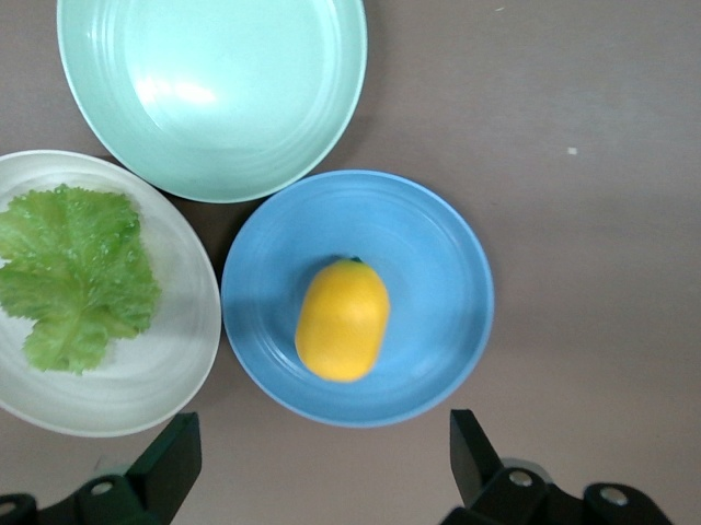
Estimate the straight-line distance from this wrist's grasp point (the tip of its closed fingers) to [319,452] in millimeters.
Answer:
232

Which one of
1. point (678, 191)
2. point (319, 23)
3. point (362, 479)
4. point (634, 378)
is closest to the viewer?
point (319, 23)

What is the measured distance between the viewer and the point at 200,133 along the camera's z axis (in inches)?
11.78

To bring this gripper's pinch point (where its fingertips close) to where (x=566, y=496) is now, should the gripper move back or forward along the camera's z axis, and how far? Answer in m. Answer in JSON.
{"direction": "back", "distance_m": 0.059}

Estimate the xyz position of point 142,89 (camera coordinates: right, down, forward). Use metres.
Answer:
(-0.145, -0.121, 0.290)

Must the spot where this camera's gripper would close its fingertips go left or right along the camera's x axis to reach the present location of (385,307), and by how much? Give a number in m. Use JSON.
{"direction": "right", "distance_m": 0.032}

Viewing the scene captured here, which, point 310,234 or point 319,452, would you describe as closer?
point 310,234

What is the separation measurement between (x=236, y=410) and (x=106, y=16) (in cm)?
30.7

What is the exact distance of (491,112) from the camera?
0.966ft

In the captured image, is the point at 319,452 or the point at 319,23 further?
the point at 319,452

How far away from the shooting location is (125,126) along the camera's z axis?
0.937 feet

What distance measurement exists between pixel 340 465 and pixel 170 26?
1.204 feet

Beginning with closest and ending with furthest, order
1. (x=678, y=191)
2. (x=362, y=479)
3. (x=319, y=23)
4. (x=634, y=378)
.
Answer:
(x=319, y=23) < (x=678, y=191) < (x=634, y=378) < (x=362, y=479)

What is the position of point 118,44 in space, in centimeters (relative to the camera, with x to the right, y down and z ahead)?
(-15.6, -14.7, 28.0)

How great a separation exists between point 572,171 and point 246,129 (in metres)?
0.23

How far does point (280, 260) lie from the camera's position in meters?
0.32

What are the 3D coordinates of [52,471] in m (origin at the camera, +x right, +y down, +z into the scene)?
(-0.279, 0.193, 0.389)

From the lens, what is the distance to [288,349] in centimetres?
33.4

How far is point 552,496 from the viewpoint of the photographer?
10.1cm

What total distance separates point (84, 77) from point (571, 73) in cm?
32.2

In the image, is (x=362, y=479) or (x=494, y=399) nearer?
(x=494, y=399)

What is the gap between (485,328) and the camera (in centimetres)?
30.8

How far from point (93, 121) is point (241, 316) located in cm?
16.3

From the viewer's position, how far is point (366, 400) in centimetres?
33.9

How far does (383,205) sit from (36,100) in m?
0.26

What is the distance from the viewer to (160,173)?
0.29 metres

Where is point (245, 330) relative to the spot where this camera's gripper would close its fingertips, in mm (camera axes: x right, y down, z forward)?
(-71, -9, 157)
